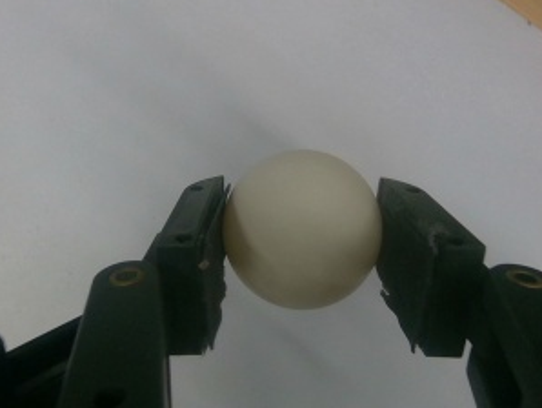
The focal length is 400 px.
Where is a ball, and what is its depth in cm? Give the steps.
Location: (302, 221)
Edge pixels: (224, 230), (381, 230)
Size in pixels = 381 - 224 = 157 px
Actual size ≈ 3.6 cm
Depth = focal length * actual size / size in pixels = 400 * 3.6 / 157 = 9.2 cm
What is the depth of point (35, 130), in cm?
18.9
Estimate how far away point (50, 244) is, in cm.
17.7
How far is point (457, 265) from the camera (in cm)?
7.1
